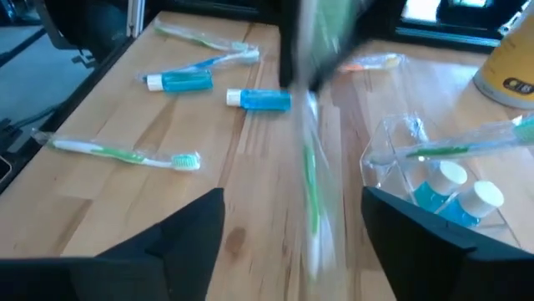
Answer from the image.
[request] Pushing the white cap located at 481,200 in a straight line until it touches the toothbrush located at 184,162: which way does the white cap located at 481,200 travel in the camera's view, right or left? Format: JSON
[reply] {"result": "left"}
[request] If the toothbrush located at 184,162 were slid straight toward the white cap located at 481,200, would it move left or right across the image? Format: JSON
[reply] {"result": "right"}
